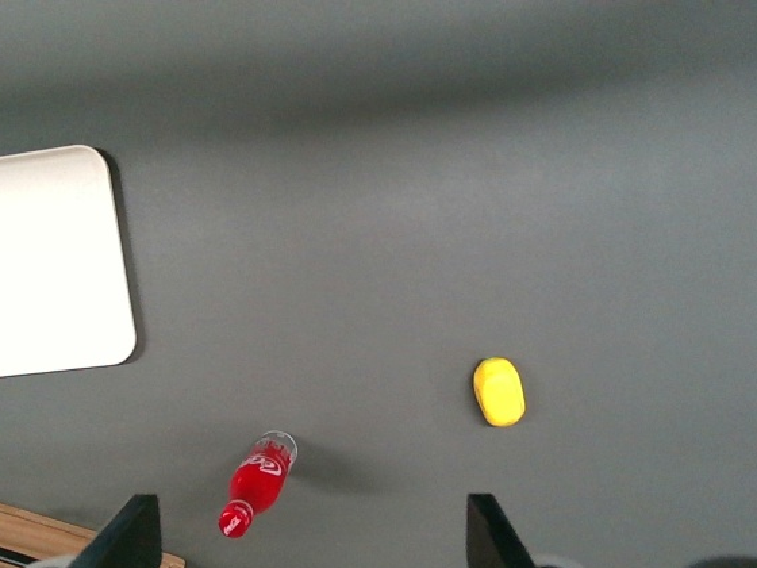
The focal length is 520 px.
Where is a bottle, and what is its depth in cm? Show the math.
Pixel: (260, 476)
Edges: (234, 473), (278, 495)
Span in pixels = √((278 − 234)² + (495 − 473)²) = 49 px
True span ≈ 5.0 cm
Depth = focal length × true span / span in pixels = 520 × 5.0 / 49 = 53.1 cm
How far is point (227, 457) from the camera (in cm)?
65.6
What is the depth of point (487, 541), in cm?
11.5
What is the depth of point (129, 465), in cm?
66.7
